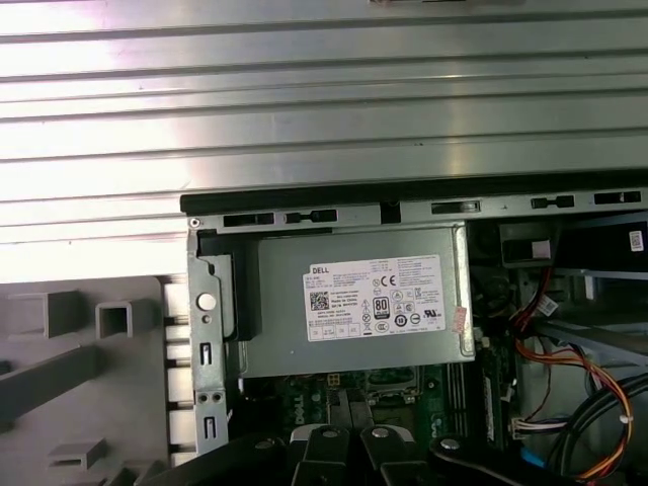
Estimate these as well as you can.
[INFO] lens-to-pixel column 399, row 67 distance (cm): 39
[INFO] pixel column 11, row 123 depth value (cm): 38
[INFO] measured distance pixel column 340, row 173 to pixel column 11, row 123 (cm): 32
